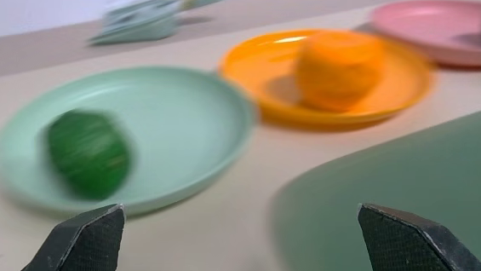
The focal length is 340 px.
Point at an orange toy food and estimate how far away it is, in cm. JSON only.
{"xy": [340, 63], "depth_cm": 25.6}
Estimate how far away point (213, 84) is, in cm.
32.2
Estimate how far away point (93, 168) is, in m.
0.21
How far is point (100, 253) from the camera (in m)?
0.08
